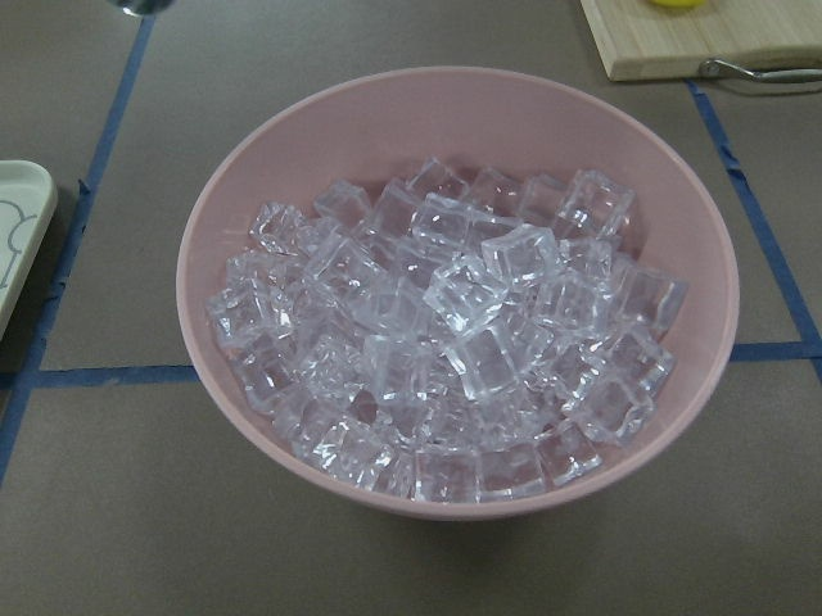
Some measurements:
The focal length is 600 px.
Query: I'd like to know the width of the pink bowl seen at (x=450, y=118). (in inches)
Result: It measures about 8 inches.
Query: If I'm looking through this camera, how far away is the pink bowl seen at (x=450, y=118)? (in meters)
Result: I'd say 0.29 meters.
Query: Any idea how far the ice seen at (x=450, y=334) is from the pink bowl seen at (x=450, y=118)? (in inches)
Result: About 4 inches.
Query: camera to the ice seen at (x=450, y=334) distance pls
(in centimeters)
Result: Looks like 24 centimeters.
